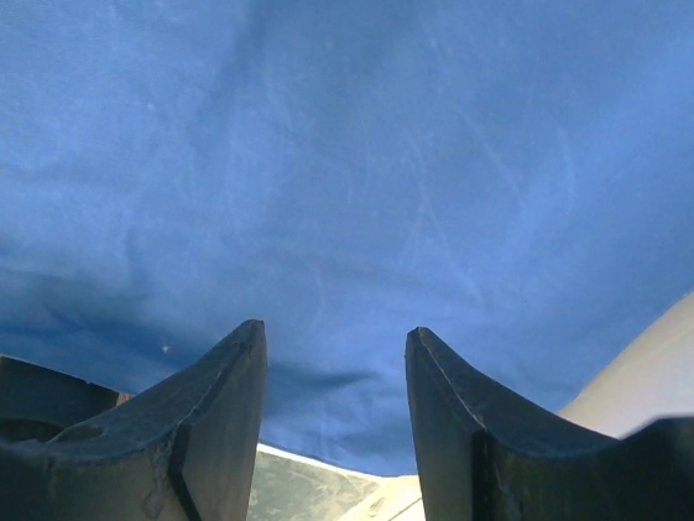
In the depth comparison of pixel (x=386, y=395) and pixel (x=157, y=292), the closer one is pixel (x=157, y=292).
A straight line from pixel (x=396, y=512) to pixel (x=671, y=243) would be 31 cm long.
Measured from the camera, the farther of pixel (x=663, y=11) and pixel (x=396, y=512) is pixel (x=396, y=512).
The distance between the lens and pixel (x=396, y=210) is 26 cm.
